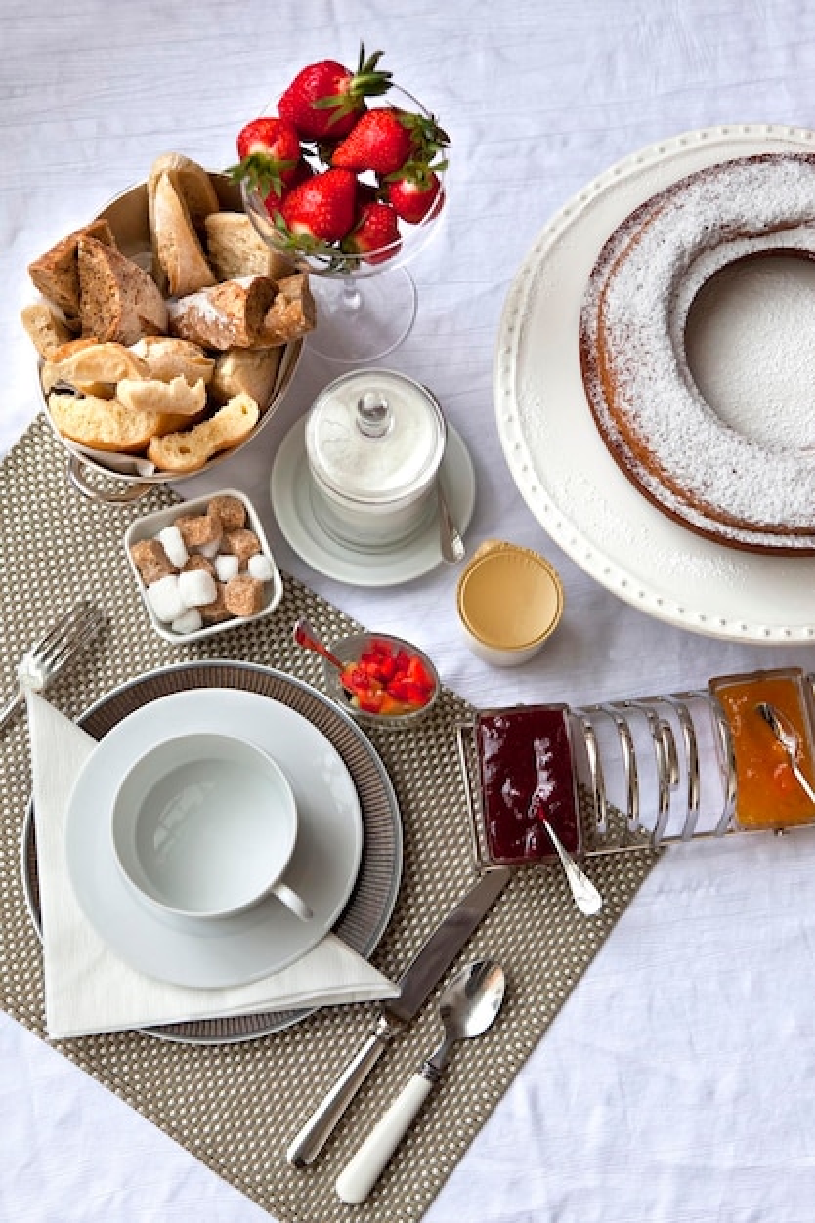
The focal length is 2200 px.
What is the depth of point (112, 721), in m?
1.401
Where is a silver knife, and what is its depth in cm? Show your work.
Location: (399, 1011)
Edges: (294, 1163), (501, 866)
Span in the image = sqrt((501 - 294)**2 + (1163 - 866)**2) = 362 px
Real span ~ 22.9 cm
Distance = focal length * real span / span in the image = 2200 * 22.9 / 362 = 139.2 cm
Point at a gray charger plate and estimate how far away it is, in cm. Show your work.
Location: (358, 766)
Edges: (190, 665), (311, 1012)
Span in the image = sqrt((311 - 190)**2 + (1012 - 665)**2) = 367 px
Real span ~ 23.4 cm
Distance = focal length * real span / span in the image = 2200 * 23.4 / 367 = 140.3 cm
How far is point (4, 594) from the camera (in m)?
1.430
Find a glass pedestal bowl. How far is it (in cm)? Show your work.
Location: (358, 278)
Edges: (348, 364), (372, 98)
Span in the image = sqrt((372 - 348)**2 + (364 - 98)**2) = 267 px
Real span ~ 17.7 cm
Distance = focal length * real span / span in the image = 2200 * 17.7 / 267 = 145.8 cm
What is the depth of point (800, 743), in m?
1.406
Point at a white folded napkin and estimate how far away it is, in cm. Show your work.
Location: (110, 977)
Edges: (40, 848), (364, 1001)
Span in the image = sqrt((364 - 40)**2 + (1001 - 848)**2) = 358 px
Real span ~ 22.2 cm
Distance = focal length * real span / span in the image = 2200 * 22.2 / 358 = 136.4 cm
